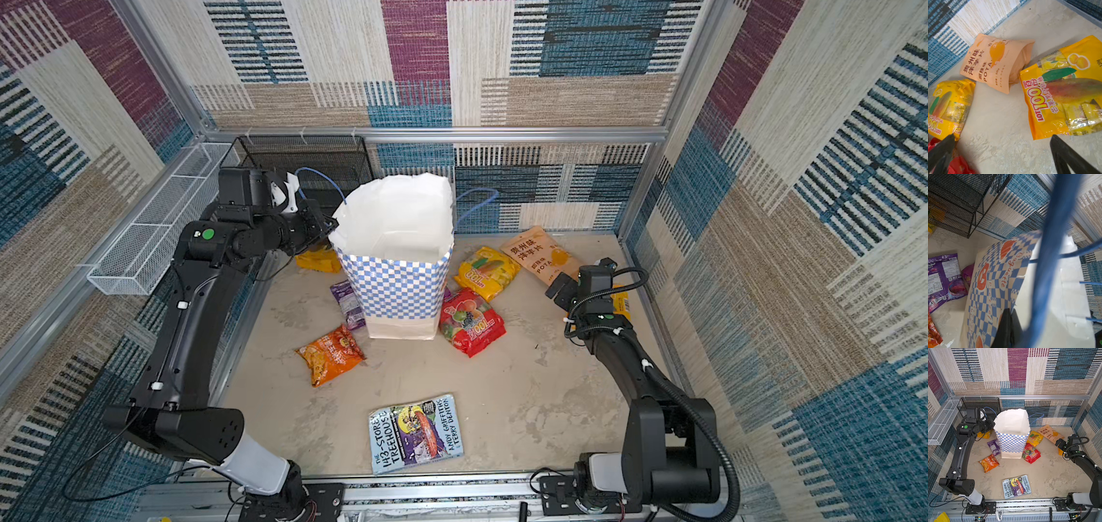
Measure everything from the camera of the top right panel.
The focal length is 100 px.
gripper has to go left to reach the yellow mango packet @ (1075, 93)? no
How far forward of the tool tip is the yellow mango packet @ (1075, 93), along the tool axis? 7.8 centimeters.
